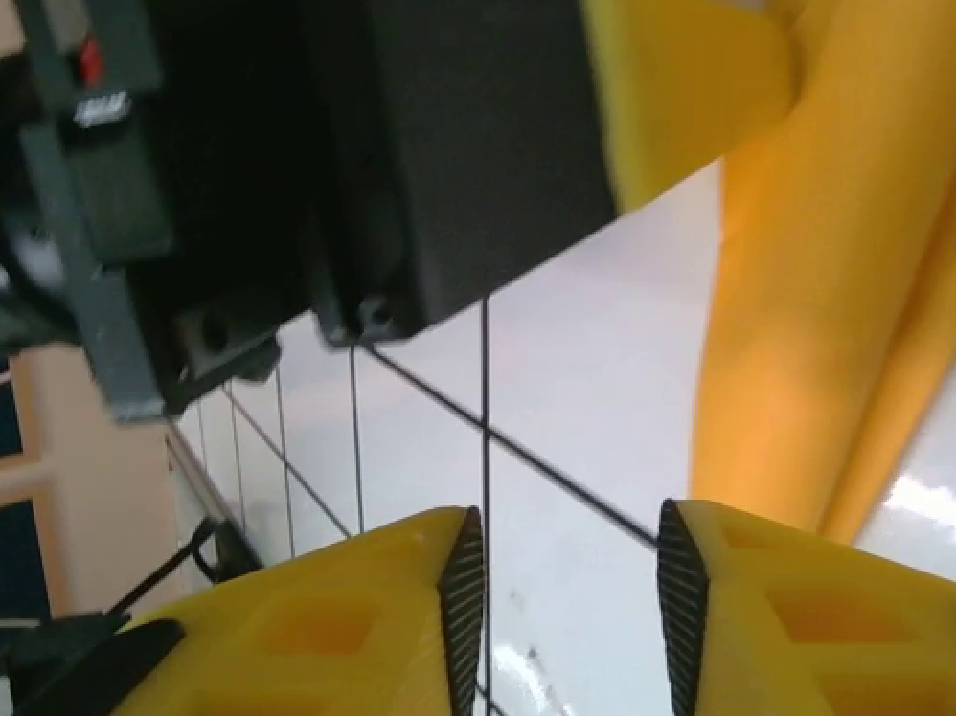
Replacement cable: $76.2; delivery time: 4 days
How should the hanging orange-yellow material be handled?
Gently, without snagging or pulling it
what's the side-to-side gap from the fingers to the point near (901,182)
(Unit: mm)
The lateral shift required before the jaws line up with the point near (901,182) is 47 millimeters right.
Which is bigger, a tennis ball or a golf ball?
A tennis ball is bigger than a golf ball.
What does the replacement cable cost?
$76.2
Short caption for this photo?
Yellow gripper fingers above a white tiled floor
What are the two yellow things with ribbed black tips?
They are the fingers of a gripper.
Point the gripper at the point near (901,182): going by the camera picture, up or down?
Per the wrist feed, pointing the jaws at the point near (901,182) needs a move up.
